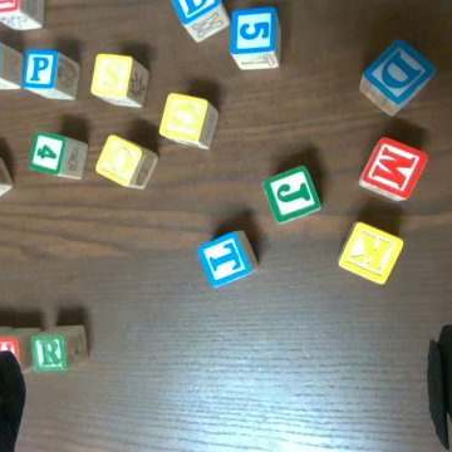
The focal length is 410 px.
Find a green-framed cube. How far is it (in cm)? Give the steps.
Location: (289, 188)
Edge pixels: (270, 203), (315, 186)
Size in the image = sqrt((315 - 270)^2 + (203 - 186)^2) = 48 px
True size: about 3.0 cm
Depth = focal length * true size / size in the image = 410 * 3.0 / 48 = 25.6 cm
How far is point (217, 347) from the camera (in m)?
0.309
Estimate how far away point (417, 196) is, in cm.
27.0
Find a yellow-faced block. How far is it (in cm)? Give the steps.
Location: (373, 246)
Edge pixels: (347, 242), (394, 263)
Size in the image = sqrt((394 - 347)^2 + (263 - 242)^2) = 51 px
True size: about 3.0 cm
Depth = focal length * true size / size in the image = 410 * 3.0 / 51 = 24.1 cm
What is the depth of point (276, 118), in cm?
29.5
